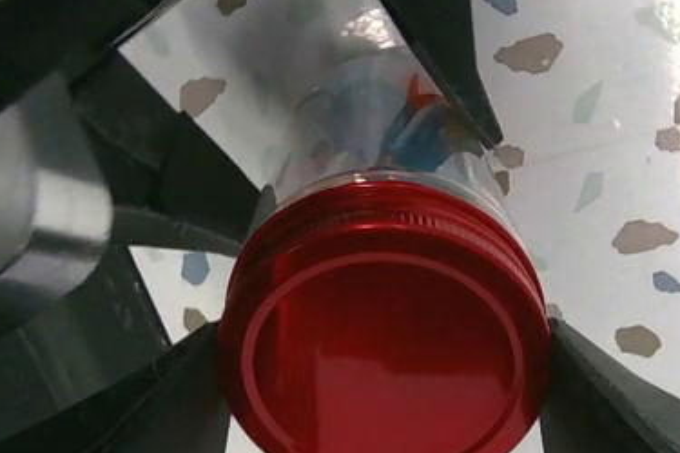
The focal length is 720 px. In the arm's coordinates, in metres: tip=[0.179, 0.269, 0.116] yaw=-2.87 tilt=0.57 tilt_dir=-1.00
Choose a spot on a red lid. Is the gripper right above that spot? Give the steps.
Red lid: at (387, 334)
Spot straight below the gripper: (384, 335)
Gap right in the image: about 0.004 m
Gap up in the image: about 0.009 m
Image right, in the arm's axes = (cos(yaw), sin(yaw)) = (cos(-2.87), sin(-2.87)) = (-0.963, -0.268)
Image up, in the arm's axes = (-sin(yaw), cos(yaw)) = (0.268, -0.963)
Move = gap right * image right + gap up * image up = 0.004 * (-0.963, -0.268) + 0.009 * (0.268, -0.963) = (-0.001, -0.010) m
New position = tip + move = (0.179, 0.269) + (-0.001, -0.010) = (0.178, 0.259) m
Length of the move = sqrt((-0.001)^2 + (-0.010)^2) = 0.010 m
Lined up (within 0.02 m)? 0.010 < 0.02, so yes
